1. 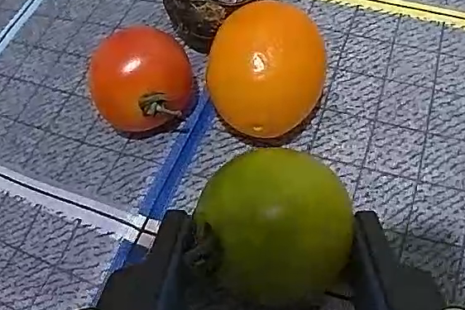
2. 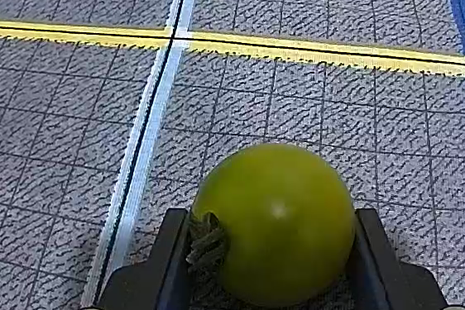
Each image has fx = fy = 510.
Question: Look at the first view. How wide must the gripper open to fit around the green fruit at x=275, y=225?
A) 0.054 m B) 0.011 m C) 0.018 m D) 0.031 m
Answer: D

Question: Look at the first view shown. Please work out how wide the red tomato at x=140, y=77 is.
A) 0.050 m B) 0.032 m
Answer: B

